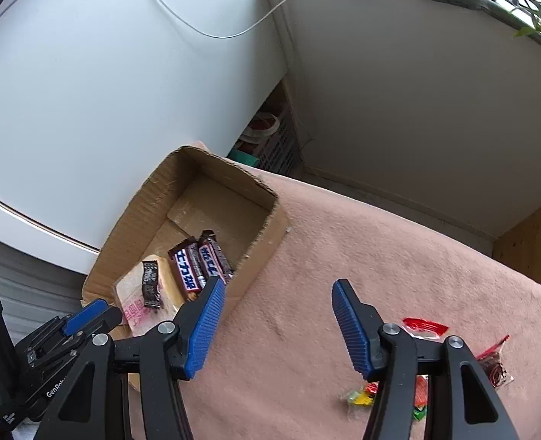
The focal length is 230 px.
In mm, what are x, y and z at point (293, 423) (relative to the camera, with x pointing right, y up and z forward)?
(22, -211, 175)

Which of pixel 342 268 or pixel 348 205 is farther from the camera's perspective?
pixel 348 205

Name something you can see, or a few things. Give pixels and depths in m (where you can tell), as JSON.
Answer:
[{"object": "pink cloth", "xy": [370, 249], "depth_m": 0.226}, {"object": "cardboard box", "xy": [267, 241], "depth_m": 0.219}, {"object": "wooden crate", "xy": [534, 241]}, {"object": "bagged bread slice", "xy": [134, 287], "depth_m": 0.240}]

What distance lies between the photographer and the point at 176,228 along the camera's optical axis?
0.296m

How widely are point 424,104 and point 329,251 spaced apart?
500mm

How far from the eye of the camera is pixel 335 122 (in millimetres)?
689

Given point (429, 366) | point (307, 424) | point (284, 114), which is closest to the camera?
point (429, 366)

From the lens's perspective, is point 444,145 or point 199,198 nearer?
point 199,198

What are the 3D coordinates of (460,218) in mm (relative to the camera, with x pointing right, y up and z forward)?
(784, 10, 742)

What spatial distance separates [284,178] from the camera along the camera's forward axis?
0.974 feet

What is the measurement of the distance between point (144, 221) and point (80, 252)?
0.117 meters

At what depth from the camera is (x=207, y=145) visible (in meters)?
0.439

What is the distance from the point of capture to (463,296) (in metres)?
0.177

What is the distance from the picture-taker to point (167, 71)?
0.286m

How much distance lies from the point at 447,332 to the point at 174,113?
0.479 m

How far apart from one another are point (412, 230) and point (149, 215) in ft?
1.055

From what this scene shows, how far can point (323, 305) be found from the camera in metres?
0.220

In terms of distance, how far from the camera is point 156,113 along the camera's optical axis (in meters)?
0.307
